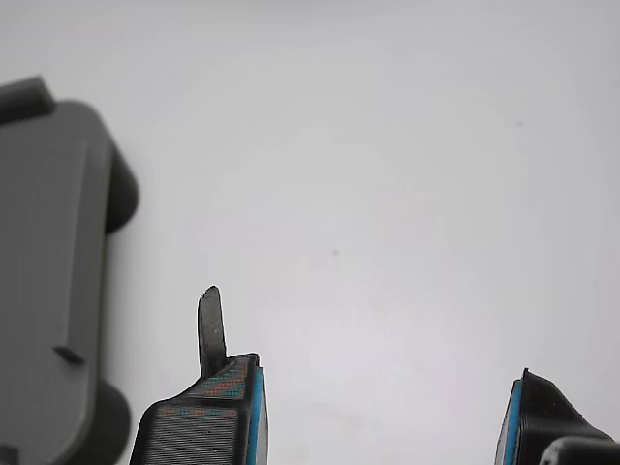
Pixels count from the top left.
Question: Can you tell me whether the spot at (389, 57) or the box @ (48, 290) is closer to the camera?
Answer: The box @ (48, 290).

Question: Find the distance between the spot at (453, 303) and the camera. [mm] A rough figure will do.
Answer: Approx. 291 millimetres.

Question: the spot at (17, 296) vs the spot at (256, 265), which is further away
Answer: The spot at (256, 265).

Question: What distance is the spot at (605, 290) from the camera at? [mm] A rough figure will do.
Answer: Approx. 286 millimetres.

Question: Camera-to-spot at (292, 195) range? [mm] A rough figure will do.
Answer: Approx. 321 millimetres.

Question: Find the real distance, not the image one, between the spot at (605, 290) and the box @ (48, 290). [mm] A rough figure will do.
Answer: Approx. 248 millimetres.

